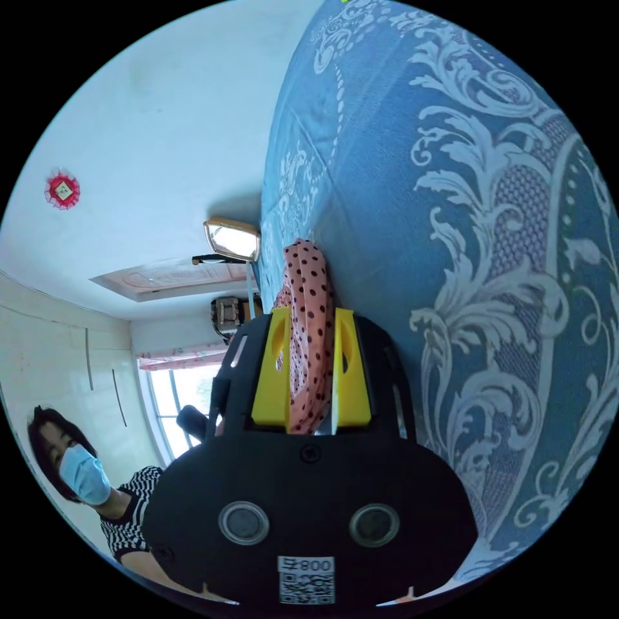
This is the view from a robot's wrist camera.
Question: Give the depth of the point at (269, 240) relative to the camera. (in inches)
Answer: That's 26.2 in.

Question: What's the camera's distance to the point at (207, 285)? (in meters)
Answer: Depth: 2.053 m.

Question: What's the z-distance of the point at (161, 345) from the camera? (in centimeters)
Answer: The point at (161, 345) sits about 259.0 cm away.

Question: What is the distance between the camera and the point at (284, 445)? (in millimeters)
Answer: I'd say 46 mm.

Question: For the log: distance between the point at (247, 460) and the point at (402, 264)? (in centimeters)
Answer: 12.1 cm

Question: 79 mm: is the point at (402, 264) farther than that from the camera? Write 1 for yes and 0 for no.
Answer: 1

